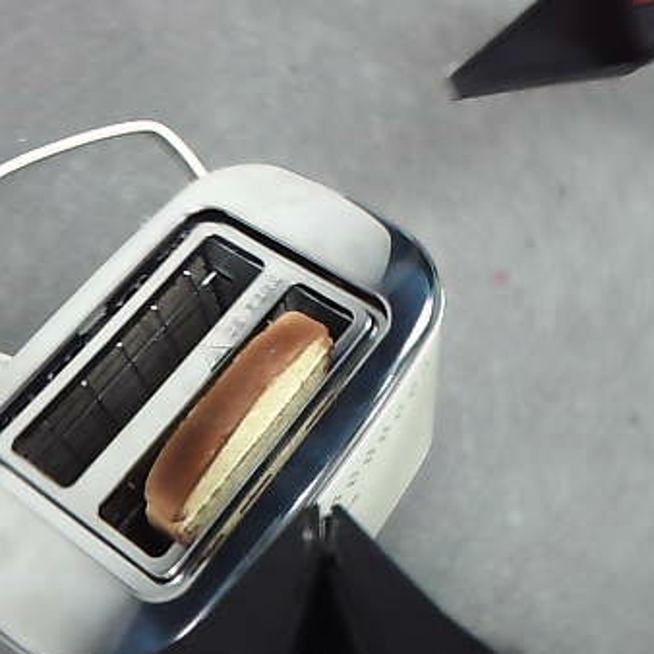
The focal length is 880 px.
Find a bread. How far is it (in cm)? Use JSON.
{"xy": [275, 374], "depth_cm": 36.7}
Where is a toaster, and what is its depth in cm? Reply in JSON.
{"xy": [29, 525], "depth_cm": 36.6}
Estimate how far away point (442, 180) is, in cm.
67.1
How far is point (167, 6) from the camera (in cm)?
79.0
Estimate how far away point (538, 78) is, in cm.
37.0
